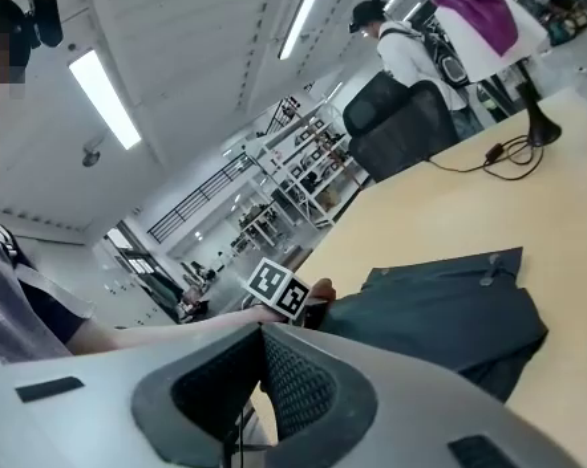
Operator: how far away is the spot at pixel column 83, row 252 from the camera in this shot
1: 0.61 m
2: 1.13 m
3: 2.10 m
Robot: 3
Operator: Quick one: depth of the spot at pixel column 206, row 296?
1: 3.42 m
2: 6.32 m
Robot: 1
Operator: What is the distance between the camera and the spot at pixel column 246, row 81?
1: 5.07 m
2: 1.59 m
3: 0.89 m
4: 2.84 m
Robot: 4
Operator: the spot at pixel column 311, row 158 further than 2 m from cam
1: Yes
2: No
Robot: 1
Operator: what's the real distance the spot at pixel column 218, row 269 to the spot at pixel column 83, row 252
1: 0.57 m
2: 1.16 m
3: 2.35 m
4: 0.28 m
Robot: 3
Operator: How far from the spot at pixel column 311, row 158 is the spot at pixel column 246, row 81?
1: 0.41 m
2: 0.20 m
3: 0.86 m
4: 1.79 m
Robot: 4
Operator: Please determine how far apart the spot at pixel column 316, row 186 and the spot at pixel column 234, row 245 are.
1: 3.98 m
2: 0.88 m
3: 1.88 m
4: 0.42 m
Robot: 3
Operator: camera to the spot at pixel column 234, row 245 distance pls
1: 0.86 m
2: 2.25 m
3: 3.64 m
4: 1.39 m
Robot: 3
